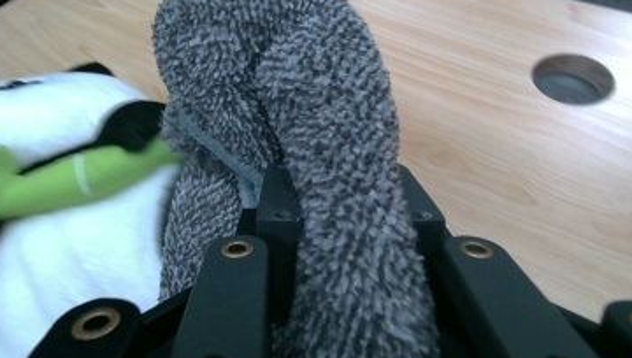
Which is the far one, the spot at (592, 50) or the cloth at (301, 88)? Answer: spot at (592, 50)
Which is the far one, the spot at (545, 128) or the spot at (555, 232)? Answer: spot at (545, 128)
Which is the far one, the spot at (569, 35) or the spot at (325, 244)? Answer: spot at (569, 35)
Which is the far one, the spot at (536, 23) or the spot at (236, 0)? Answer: spot at (536, 23)
